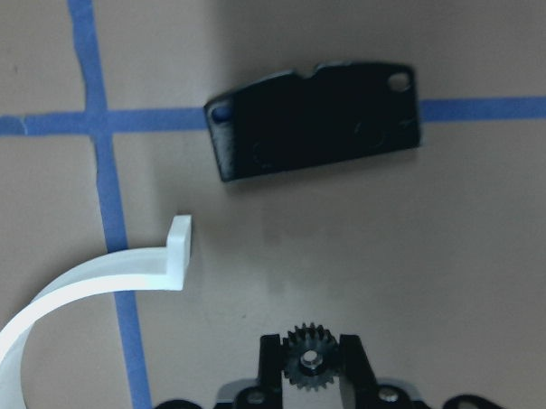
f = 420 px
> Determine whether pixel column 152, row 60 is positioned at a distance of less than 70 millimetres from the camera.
No.
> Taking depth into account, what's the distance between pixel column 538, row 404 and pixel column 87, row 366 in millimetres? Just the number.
239
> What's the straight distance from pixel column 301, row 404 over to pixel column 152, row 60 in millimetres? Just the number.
179
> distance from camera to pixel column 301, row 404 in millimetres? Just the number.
216
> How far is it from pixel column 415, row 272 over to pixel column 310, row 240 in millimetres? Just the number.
54
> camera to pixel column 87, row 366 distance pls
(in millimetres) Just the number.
201
